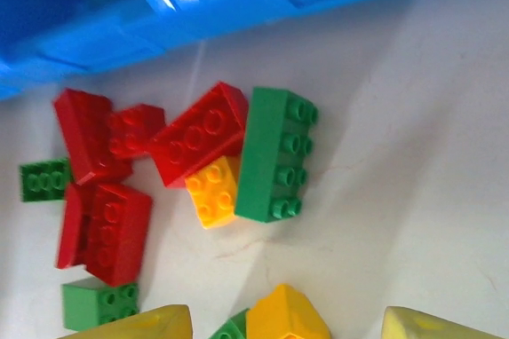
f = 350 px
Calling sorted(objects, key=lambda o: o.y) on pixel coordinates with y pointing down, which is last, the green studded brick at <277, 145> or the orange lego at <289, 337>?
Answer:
The orange lego.
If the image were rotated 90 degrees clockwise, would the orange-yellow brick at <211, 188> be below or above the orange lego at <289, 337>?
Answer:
Above.
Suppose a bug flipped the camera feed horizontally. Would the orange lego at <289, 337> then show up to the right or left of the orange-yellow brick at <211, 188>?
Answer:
Left.
